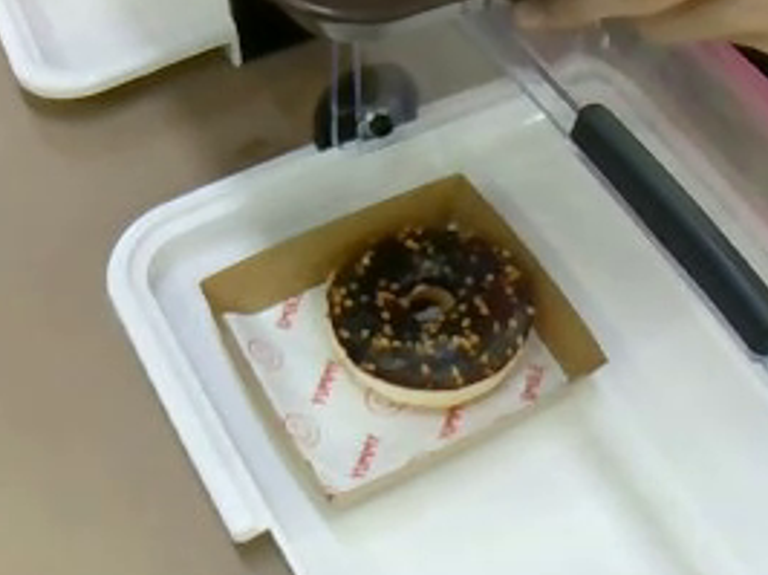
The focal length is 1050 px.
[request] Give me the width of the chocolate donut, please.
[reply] Looks like 9.3 cm.
